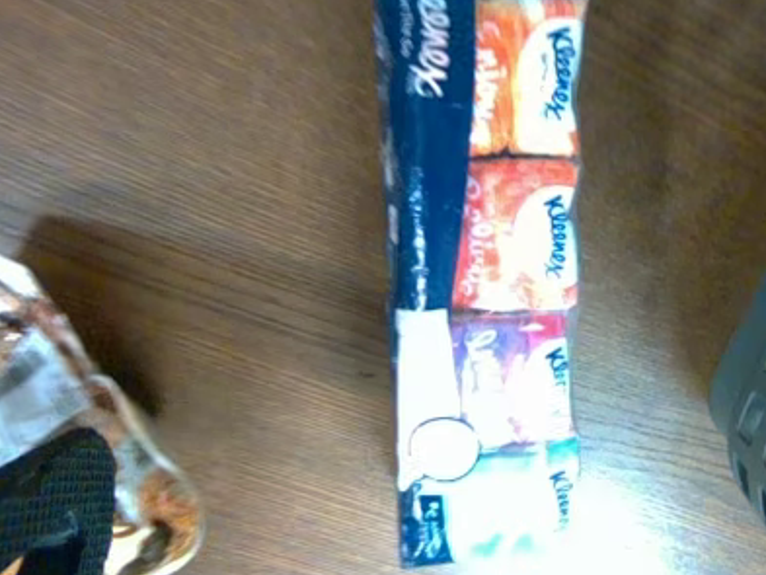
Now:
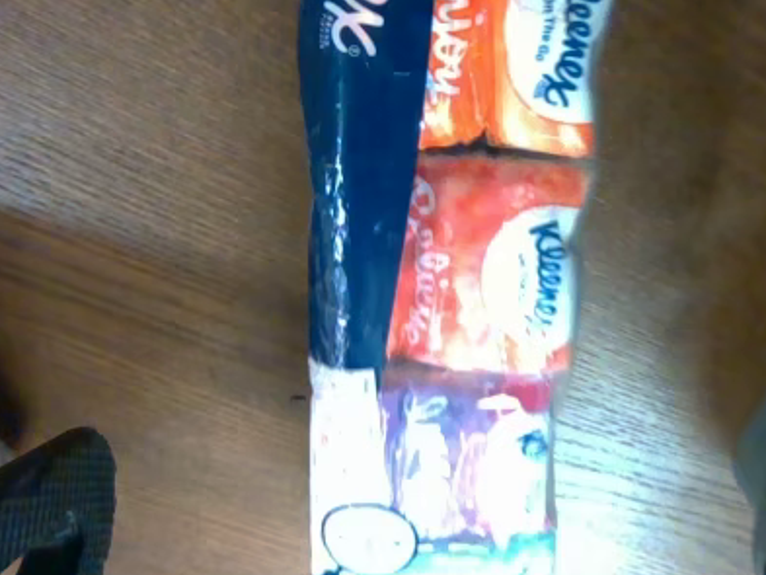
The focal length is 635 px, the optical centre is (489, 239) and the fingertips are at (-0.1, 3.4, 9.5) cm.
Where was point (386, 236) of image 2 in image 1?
[453, 211]
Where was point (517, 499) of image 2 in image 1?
[550, 406]
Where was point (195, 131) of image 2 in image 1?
[295, 172]
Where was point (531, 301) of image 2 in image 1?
[548, 252]
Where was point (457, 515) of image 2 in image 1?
[507, 423]
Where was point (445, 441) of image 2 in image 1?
[496, 362]
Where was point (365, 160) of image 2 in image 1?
[436, 162]
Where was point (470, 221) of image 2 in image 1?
[504, 200]
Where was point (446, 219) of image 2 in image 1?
[488, 200]
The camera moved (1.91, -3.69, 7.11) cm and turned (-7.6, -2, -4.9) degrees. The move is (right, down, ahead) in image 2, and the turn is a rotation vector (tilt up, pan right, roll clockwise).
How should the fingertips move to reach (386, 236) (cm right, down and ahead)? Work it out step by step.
In image 1: (453, 211)
Lens distortion: small
With the camera's turn undone = (453, 211) rotated by (7.6, 2, 4.9) degrees = (481, 124)
Disparity in y = 124 − 236 = -112 px
Pixels from centre = 124 − 239 = -115 px
Depth = (focal length × move down − pixels from centre × move ahead) / disparity = (635 × (-3.69) − (-115) × 7.11) / (-112) = (-2343.15 − (-817.65)) / (-112) = -1525.5 / (-112) = 13.6 cm
Right of the camera = (x − centre x) × depth / focal length = (386 − 489) × 13.6 / 635 = -2.2 cm
Down from the camera = (y − centre y) × depth / focal length = (236 − 239) × 13.6 / 635 = -0.1 cm
From the fingertips = (right, down, depth) − fingertips = (-2.2, -0.1, 13.6) − (-0.1, 3.4, 9.5) = (-2.1, -3.5, 4.1) cm
If I closed now, would that point be between the fingertips? no
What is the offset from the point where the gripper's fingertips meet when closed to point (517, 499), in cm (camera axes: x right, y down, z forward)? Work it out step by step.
In image 1: (550, 406)
Lens distortion: small
With the camera's turn undone = (550, 406) rotated by (7.6, 2, 4.9) degrees = (560, 324)
Disparity in y = 324 − 499 = -175 px
Pixels from centre = 324 − 239 = 85 px
Depth = (focal length × move down − pixels from centre × move ahead) / disparity = (635 × (-3.69) − 85 × 7.11) / (-175) = (-2343.15 − 604.35) / (-175) = -2947.5 / (-175) = 16.8 cm
Right of the camera = (x − centre x) × depth / focal length = (517 − 489) × 16.8 / 635 = 0.7 cm
Down from the camera = (y − centre y) × depth / focal length = (499 − 239) × 16.8 / 635 = 6.9 cm
From the fingertips = (right, down, depth) − fingertips = (0.7, 6.9, 16.8) − (-0.1, 3.4, 9.5) = (0.8, 3.5, 7.3) cm
If I closed now, would that point be between the fingertips? no
